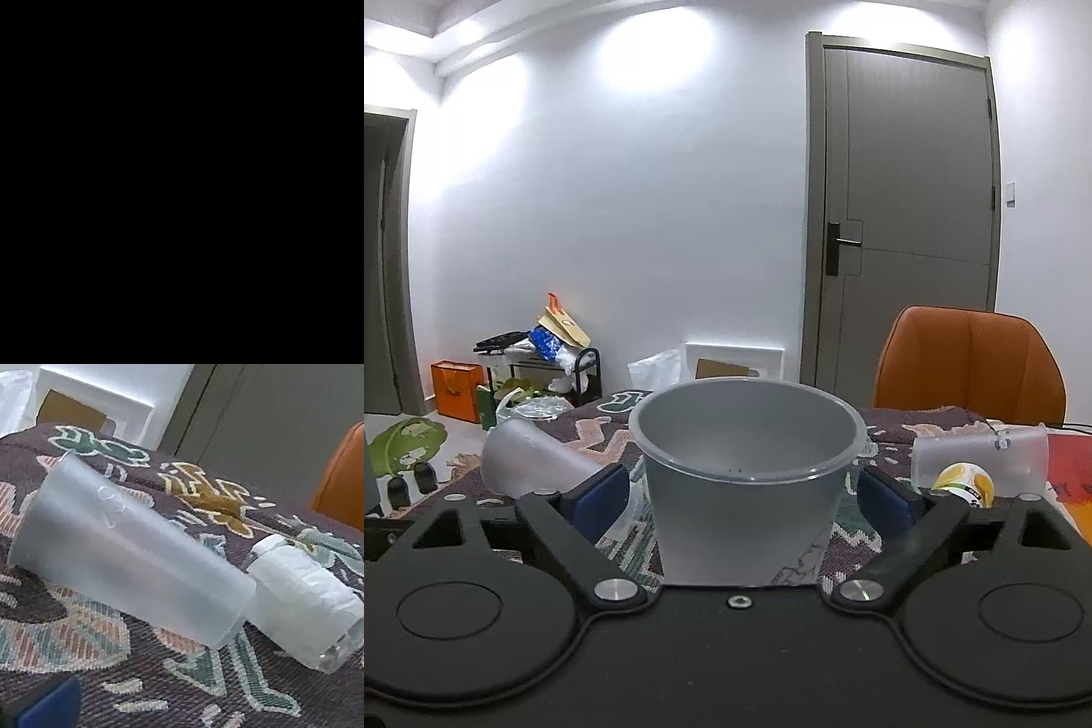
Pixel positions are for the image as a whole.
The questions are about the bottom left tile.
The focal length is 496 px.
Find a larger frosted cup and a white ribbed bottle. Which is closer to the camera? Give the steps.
Larger frosted cup: at (126, 562), depth ≈ 30.6 cm
White ribbed bottle: at (309, 606), depth ≈ 34.8 cm
Comparison: 30.6 < 34.8
Closer to the camera: larger frosted cup
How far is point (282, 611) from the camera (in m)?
0.357
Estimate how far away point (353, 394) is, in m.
1.853
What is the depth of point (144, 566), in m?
0.310
